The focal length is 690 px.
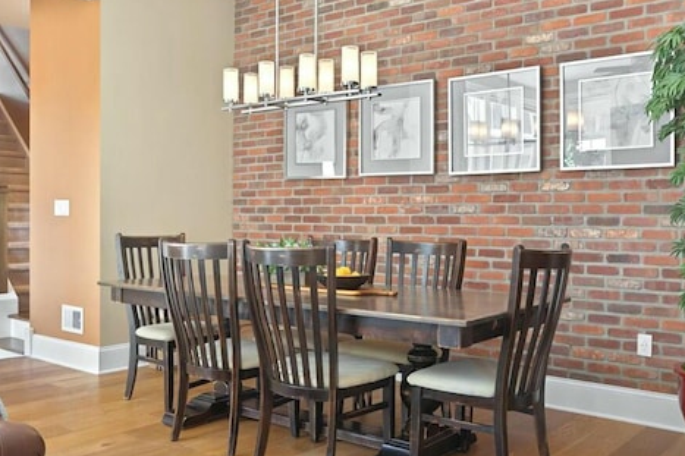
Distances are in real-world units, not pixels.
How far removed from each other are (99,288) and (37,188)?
1.12 meters

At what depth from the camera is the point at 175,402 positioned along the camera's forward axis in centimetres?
388

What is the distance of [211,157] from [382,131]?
5.29ft

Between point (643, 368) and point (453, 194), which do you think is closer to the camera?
point (643, 368)

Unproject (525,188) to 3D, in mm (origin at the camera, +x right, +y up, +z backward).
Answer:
(1089, 236, -4092)

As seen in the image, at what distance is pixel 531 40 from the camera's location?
407 centimetres

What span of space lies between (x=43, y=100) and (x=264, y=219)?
1908mm

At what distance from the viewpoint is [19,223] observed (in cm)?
695

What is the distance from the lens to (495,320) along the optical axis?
271cm

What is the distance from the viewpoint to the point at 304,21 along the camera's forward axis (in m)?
5.25

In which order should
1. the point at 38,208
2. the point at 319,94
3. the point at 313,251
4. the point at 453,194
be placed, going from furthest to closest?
the point at 38,208
the point at 453,194
the point at 319,94
the point at 313,251

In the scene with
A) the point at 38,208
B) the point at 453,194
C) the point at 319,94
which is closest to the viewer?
the point at 319,94

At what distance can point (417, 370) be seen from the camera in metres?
3.18

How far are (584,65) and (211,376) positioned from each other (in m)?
2.59

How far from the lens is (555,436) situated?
3484 mm

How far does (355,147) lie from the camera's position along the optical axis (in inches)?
195

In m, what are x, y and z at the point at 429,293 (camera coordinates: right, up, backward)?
(0.42, -0.32, -3.39)

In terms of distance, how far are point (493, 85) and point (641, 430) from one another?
2.10m

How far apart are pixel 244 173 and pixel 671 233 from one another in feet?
11.0

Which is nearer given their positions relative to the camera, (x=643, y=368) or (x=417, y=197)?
(x=643, y=368)

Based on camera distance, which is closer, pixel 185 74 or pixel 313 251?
pixel 313 251

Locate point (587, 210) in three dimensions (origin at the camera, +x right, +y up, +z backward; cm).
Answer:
(137, 10, -385)

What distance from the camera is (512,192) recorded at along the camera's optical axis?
163 inches
